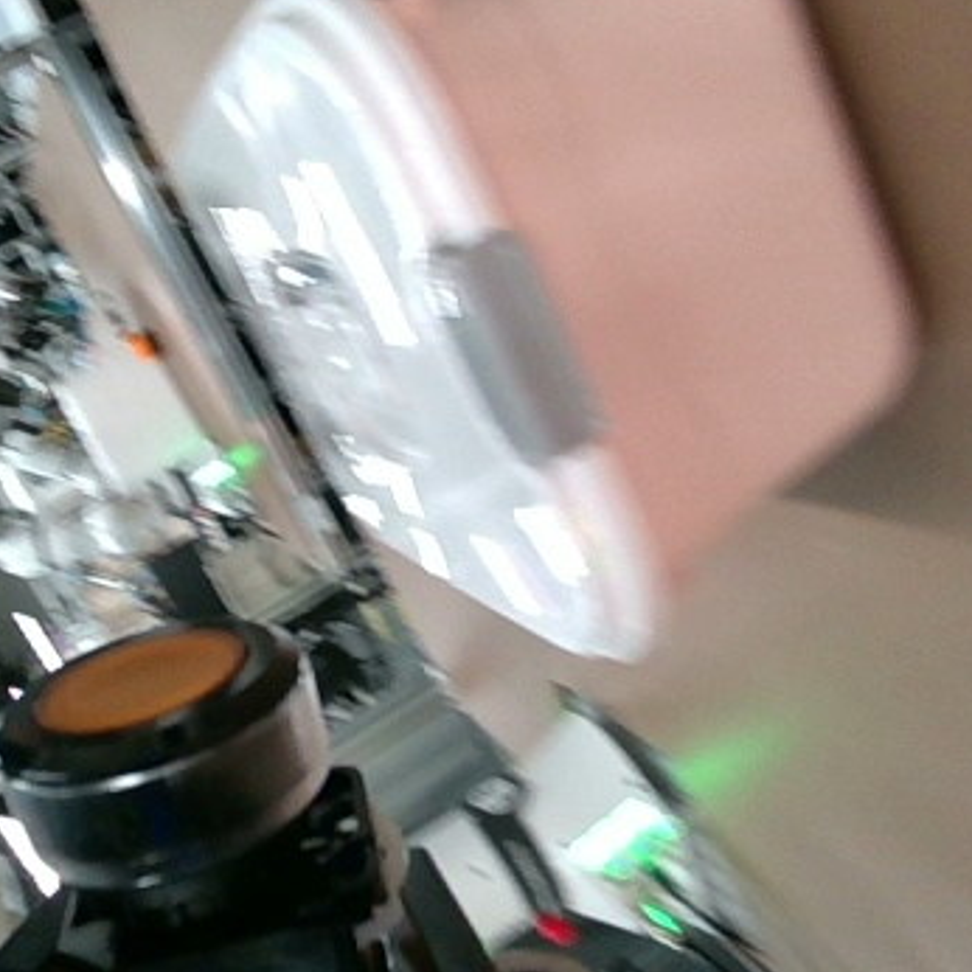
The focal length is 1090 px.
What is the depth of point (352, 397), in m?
0.46
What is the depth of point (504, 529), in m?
0.36
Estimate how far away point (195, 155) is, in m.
0.49
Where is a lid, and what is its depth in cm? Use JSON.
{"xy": [400, 316], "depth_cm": 34.5}
